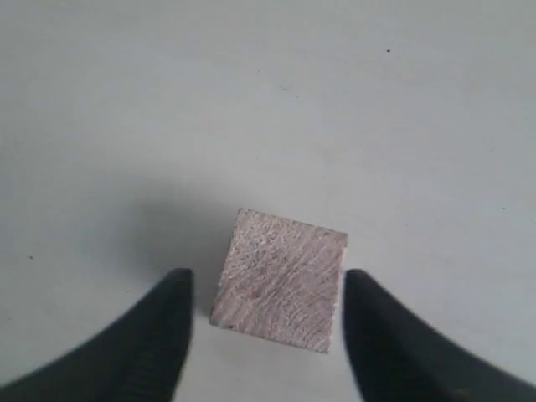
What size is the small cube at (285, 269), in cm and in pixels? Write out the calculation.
True size ≈ 4.6 cm
Endpoints: (268, 338), (297, 222)
Size in the image = √((297 − 268)² + (338 − 222)²) = 120 px
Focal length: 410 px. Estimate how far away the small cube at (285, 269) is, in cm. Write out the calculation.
Distance = focal length × true size / size in the image = 410 × 4.6 / 120 = 15.7 cm
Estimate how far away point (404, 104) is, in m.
0.249
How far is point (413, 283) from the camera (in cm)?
21.6
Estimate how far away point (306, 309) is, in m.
0.160
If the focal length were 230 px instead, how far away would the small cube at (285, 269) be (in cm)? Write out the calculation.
Distance = focal length × true size / size in the image = 230 × 4.6 / 120 = 8.8 cm
